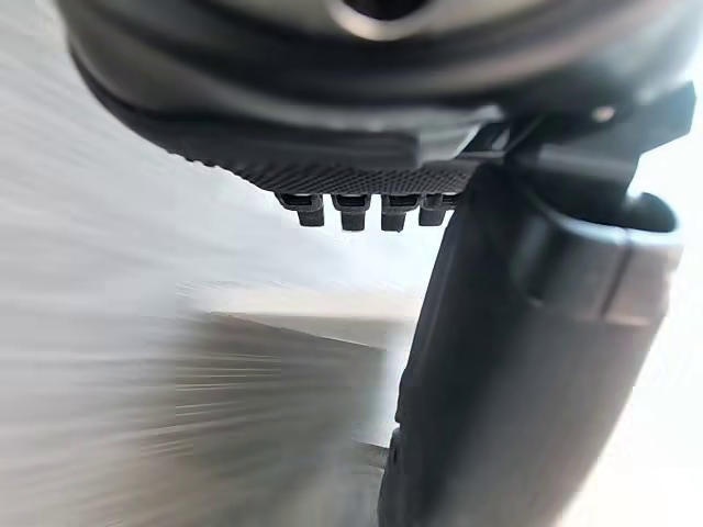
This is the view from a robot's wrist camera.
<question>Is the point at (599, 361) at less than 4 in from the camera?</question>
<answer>Yes</answer>
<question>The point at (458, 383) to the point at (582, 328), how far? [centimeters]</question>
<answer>About 2 cm</answer>
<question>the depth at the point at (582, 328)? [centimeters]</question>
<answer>About 4 cm</answer>
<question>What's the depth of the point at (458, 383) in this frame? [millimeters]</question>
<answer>About 55 mm</answer>
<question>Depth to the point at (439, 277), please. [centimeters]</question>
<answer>About 6 cm</answer>
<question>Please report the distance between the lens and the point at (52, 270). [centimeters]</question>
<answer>About 56 cm</answer>
